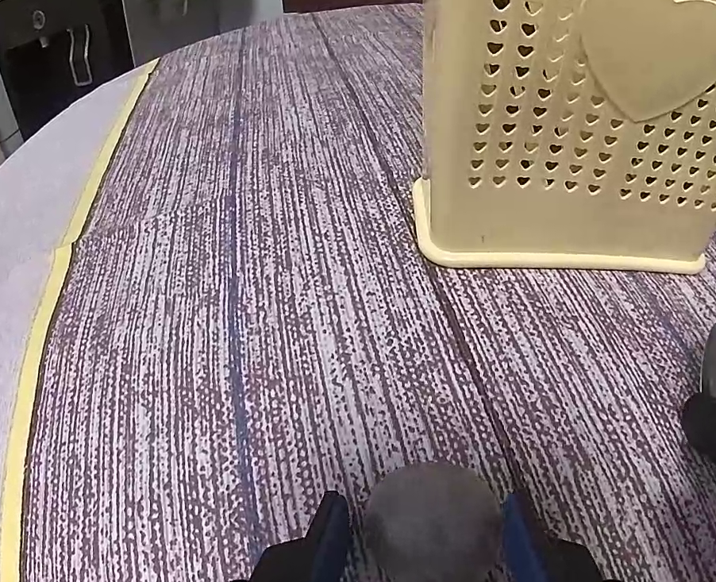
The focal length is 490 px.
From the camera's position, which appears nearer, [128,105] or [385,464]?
[385,464]

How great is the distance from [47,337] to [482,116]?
187mm

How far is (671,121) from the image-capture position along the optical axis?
13.4cm

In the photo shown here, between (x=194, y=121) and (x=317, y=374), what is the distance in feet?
0.75

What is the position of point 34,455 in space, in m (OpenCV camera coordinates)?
(-0.119, 0.051, 0.140)

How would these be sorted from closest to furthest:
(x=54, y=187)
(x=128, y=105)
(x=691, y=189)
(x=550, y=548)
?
(x=550, y=548), (x=691, y=189), (x=54, y=187), (x=128, y=105)

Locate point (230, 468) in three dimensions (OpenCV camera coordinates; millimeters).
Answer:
(-39, 51, 135)

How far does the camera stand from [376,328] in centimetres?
16.8

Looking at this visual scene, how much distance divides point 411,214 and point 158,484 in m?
0.15

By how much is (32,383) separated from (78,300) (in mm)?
44

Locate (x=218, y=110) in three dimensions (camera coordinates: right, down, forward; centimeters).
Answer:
(-9.8, -12.6, 31.3)

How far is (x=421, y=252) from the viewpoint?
195 millimetres

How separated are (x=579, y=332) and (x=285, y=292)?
0.360ft

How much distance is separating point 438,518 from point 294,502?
0.133 ft

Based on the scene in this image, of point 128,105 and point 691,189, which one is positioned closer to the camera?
point 691,189

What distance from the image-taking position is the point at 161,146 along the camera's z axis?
0.28 meters

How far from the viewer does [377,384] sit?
152 mm

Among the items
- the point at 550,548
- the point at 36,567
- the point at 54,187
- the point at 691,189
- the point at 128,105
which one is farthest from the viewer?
the point at 128,105

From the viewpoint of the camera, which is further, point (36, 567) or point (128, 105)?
point (128, 105)

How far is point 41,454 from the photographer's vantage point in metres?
0.14

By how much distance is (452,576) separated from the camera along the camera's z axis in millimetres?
105

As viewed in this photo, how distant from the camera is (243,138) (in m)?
0.28

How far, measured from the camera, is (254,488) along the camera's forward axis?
0.13m
